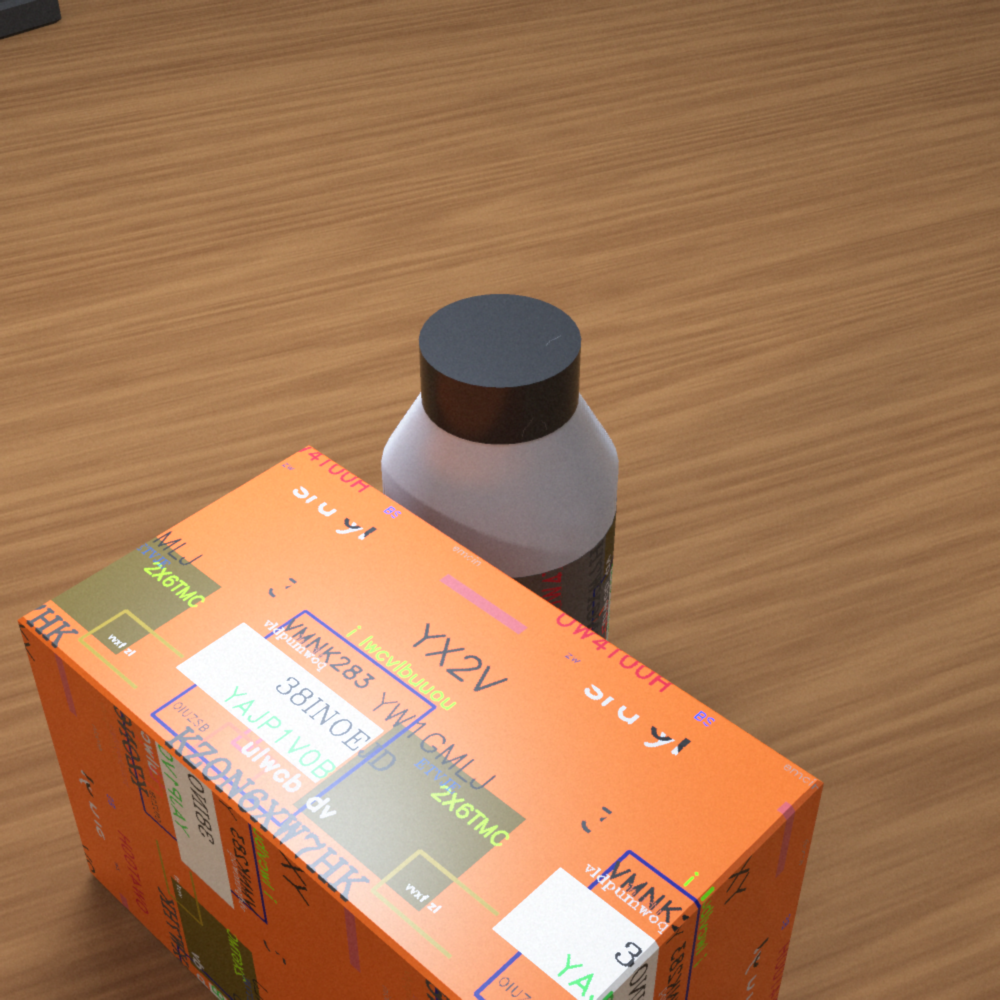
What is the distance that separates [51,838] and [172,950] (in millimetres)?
40

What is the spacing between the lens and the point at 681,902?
219 millimetres

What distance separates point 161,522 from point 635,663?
17.5cm

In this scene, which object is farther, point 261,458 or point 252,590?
point 261,458

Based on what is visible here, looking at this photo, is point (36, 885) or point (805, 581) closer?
point (36, 885)

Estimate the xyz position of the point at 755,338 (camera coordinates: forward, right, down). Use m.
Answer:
(0.451, 0.075, -0.047)

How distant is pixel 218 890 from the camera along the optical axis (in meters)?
0.26

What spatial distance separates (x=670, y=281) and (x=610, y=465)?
18.8cm

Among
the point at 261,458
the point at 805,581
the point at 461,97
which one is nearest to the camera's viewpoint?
the point at 805,581

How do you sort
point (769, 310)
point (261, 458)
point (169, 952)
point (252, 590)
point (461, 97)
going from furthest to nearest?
point (461, 97) → point (769, 310) → point (261, 458) → point (169, 952) → point (252, 590)

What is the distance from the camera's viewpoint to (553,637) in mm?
258

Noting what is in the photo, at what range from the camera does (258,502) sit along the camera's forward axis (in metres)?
0.28

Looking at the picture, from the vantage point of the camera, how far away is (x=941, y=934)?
0.30 meters

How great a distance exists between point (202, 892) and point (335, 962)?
40 mm

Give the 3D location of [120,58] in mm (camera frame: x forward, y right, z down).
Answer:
(592, -145, -169)

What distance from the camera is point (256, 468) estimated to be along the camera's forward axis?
15.98 inches

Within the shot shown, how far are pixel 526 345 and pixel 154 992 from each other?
13.9 cm

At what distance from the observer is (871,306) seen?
463 millimetres

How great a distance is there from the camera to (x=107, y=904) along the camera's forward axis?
0.998ft

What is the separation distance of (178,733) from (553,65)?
1.332ft

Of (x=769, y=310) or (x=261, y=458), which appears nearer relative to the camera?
(x=261, y=458)

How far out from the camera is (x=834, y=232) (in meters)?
0.49

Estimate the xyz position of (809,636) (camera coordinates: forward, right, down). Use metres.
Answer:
(0.359, 0.072, 0.032)
